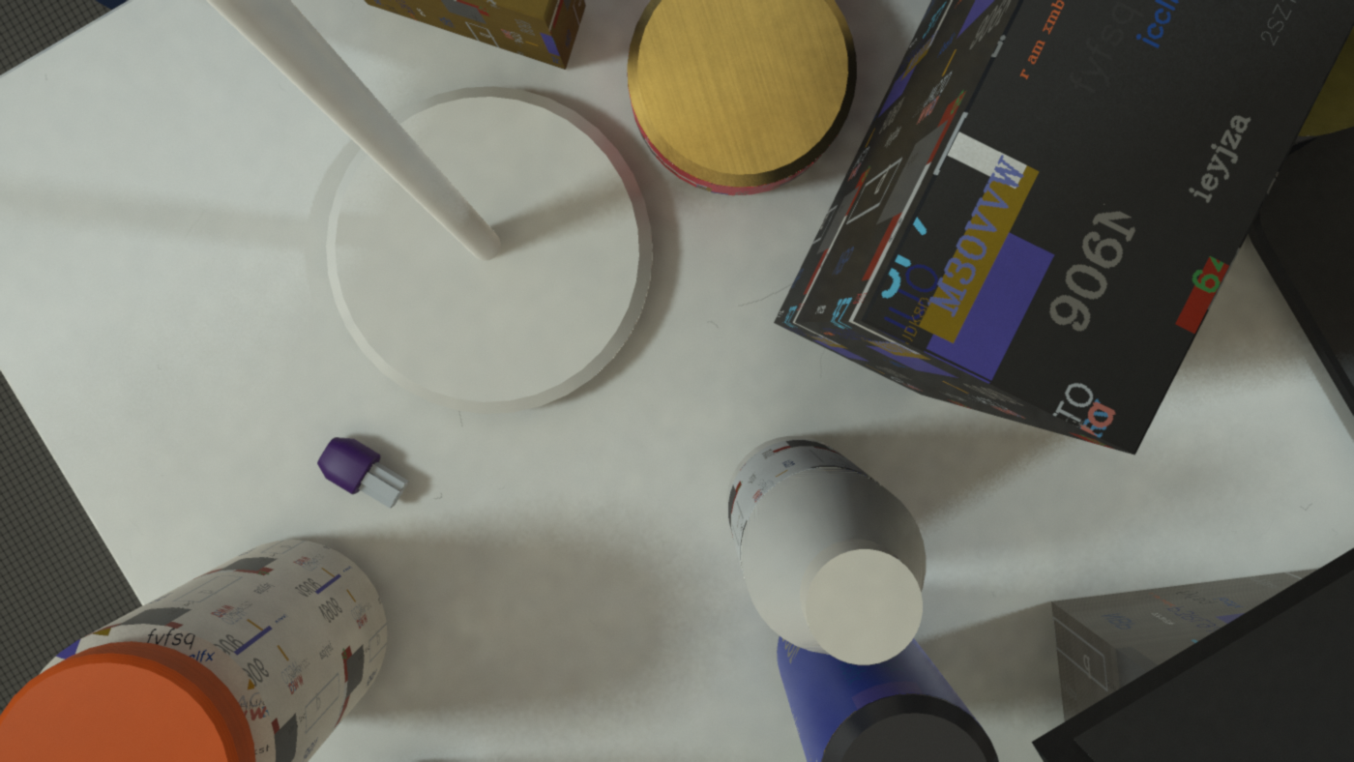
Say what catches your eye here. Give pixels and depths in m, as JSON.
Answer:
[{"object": "bottle", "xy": [826, 551], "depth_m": 0.285}]

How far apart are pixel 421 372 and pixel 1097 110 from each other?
271 mm

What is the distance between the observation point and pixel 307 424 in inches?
17.19

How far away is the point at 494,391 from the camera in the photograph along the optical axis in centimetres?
41.8

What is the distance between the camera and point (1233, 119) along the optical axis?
0.23 meters

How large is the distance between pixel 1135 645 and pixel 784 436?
148 mm

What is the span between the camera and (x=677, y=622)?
1.448 feet

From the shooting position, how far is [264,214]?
43.2 cm

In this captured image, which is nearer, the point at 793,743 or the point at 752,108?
the point at 752,108

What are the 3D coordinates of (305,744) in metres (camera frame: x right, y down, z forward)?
(-0.117, 0.114, 0.341)

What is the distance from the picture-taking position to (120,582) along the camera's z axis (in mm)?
1368

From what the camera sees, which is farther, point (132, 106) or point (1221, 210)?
point (132, 106)

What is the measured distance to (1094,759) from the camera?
0.894ft

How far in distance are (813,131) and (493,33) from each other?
4.92 inches

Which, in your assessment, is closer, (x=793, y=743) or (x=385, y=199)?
(x=385, y=199)

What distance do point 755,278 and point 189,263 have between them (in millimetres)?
227

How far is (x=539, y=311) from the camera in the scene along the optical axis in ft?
1.37

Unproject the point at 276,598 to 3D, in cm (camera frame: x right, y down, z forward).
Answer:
(-13.4, 7.3, 36.2)
